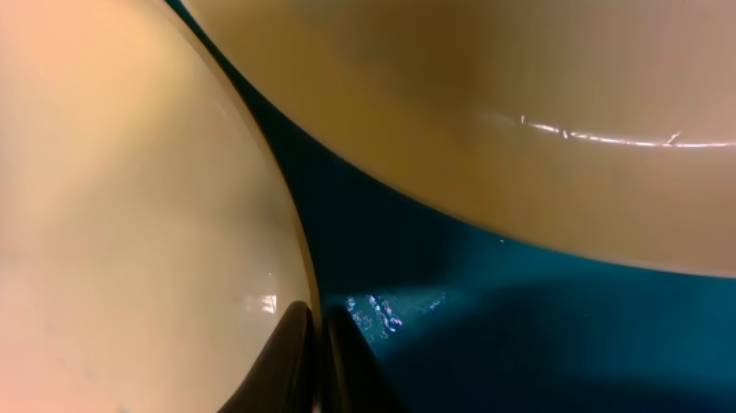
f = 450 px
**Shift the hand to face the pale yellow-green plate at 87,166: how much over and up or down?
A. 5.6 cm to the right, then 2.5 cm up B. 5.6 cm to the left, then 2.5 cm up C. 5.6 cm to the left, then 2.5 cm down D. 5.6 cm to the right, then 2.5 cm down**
B. 5.6 cm to the left, then 2.5 cm up

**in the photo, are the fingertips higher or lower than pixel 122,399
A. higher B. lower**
A. higher

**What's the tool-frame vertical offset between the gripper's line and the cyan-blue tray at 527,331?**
0.4 cm down

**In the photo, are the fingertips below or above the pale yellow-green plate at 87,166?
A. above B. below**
B. below

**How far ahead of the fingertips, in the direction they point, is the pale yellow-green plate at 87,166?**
2.7 cm

